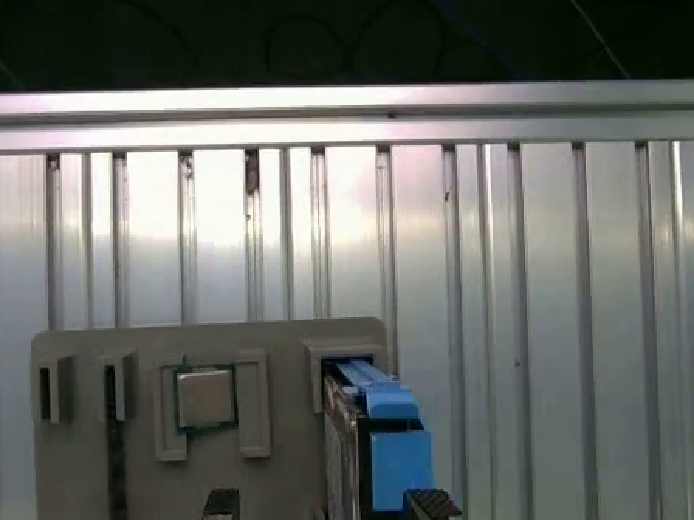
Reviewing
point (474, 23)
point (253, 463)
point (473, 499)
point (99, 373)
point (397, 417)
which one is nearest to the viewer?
point (397, 417)

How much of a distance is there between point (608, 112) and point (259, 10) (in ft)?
3.23

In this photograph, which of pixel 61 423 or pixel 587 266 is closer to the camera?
pixel 61 423

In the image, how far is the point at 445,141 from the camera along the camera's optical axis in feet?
1.27

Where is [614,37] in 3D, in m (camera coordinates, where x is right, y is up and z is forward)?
(0.542, 0.453, 1.320)

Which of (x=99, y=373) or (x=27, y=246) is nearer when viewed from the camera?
(x=99, y=373)

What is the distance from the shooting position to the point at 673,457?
0.39 m

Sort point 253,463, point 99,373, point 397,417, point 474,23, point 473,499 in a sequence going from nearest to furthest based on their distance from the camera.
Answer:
1. point 397,417
2. point 99,373
3. point 253,463
4. point 473,499
5. point 474,23

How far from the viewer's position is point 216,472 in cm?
34.7

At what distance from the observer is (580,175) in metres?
0.40

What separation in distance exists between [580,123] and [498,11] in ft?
3.29

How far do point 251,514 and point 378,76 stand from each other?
1049 mm

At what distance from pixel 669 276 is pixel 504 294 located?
10.4 cm

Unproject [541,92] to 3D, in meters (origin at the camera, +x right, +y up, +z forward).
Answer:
(0.118, 0.103, 0.391)

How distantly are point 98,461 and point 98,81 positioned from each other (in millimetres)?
1032

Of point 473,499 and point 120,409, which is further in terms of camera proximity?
point 473,499

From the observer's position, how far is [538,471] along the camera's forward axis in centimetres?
38.0

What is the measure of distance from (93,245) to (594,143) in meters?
0.31

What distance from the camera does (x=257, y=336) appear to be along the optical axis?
355 millimetres

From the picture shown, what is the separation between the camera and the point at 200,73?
3.976ft

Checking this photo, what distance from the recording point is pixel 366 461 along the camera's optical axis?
211 millimetres

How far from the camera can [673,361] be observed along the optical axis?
0.39 metres

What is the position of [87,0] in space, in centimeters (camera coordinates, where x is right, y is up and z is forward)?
(-51.8, 51.9, 119.0)
